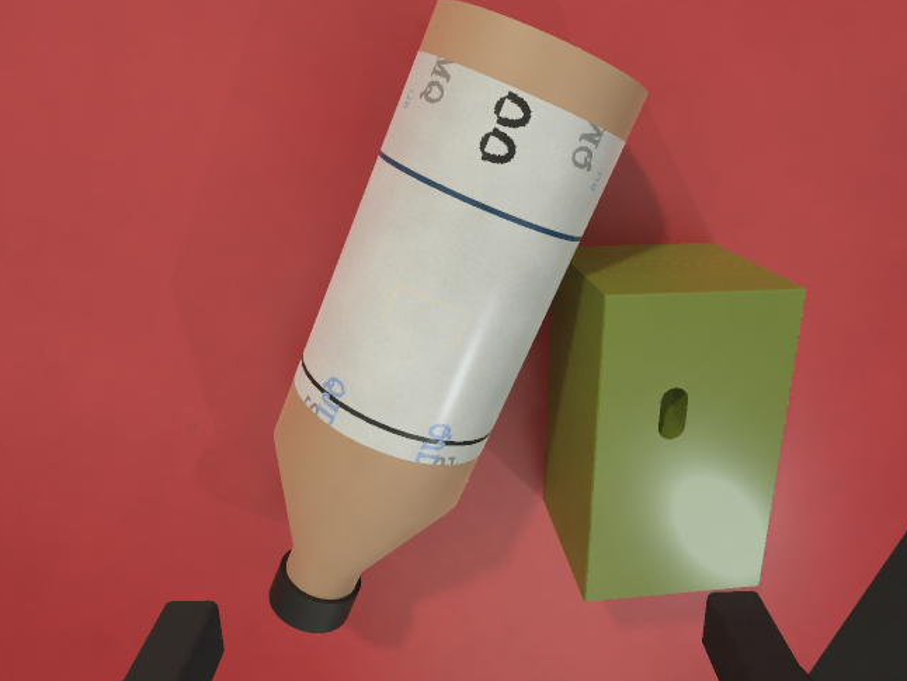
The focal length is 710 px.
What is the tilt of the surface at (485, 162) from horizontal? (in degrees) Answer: 14 deg
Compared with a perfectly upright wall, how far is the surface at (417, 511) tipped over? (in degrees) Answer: 64 deg
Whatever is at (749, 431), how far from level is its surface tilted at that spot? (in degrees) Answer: 0 deg
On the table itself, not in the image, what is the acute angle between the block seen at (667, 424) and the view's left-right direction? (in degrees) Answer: 90 deg
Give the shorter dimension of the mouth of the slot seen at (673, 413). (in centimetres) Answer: 1 centimetre
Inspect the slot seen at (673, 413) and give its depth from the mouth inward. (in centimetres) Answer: 1 centimetre
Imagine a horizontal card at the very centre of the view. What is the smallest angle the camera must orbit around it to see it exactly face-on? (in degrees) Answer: 22 deg
